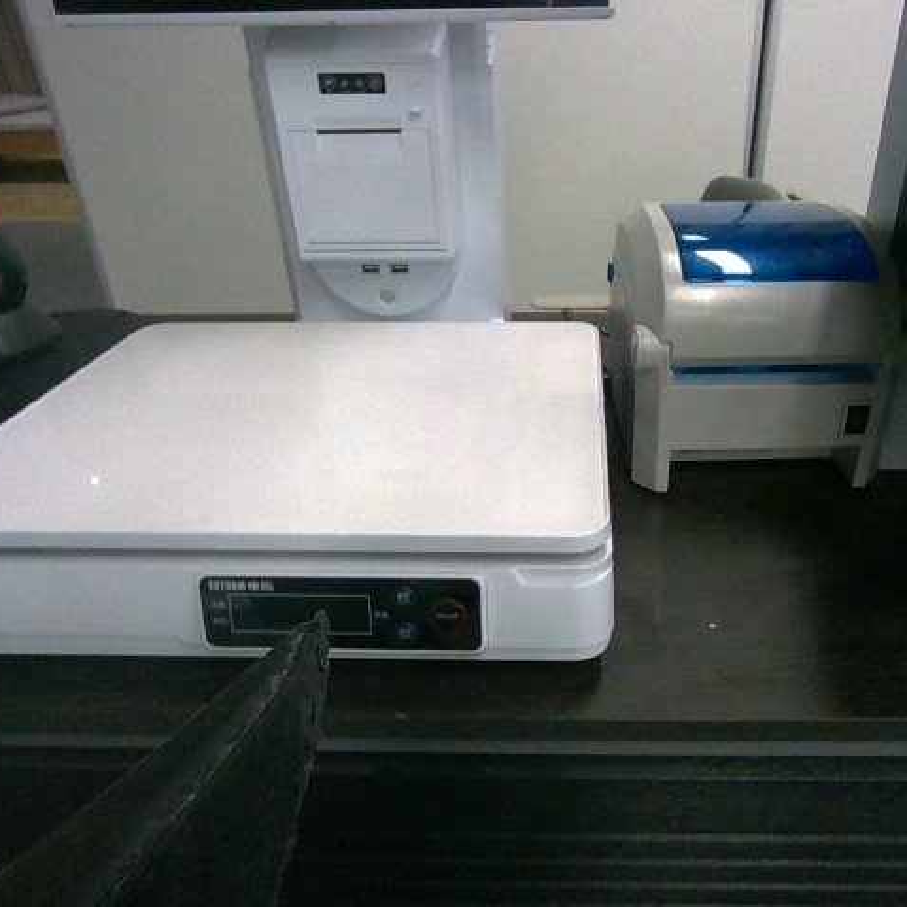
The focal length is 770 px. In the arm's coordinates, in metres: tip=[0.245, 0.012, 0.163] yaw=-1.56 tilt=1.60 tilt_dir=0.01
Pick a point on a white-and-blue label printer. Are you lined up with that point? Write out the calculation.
White-and-blue label printer: at (752, 342)
Spot straight below the gripper: below the picture
Gap right in the picture ~ 0.108 m
Gap up in the picture ~ 0.394 m
Picture right, in the arm's axes = (cos(yaw), sin(yaw)) = (cos(-1.56), sin(-1.56)) = (0.011, -1.000)
Picture up, in the arm's axes = (-sin(yaw), cos(yaw)) = (1.000, 0.011)
Move = gap right * picture right + gap up * picture up = 0.108 * (0.011, -1.000) + 0.394 * (1.000, 0.011) = (0.395, -0.104) m
Target = tip + move = (0.245, 0.012) + (0.395, -0.104) = (0.640, -0.092) m
Distance to move = sqrt(0.395**2 + (-0.104)**2) = 0.408 m
Lined up (within 0.02 m)? 0.408 >= 0.02, so no
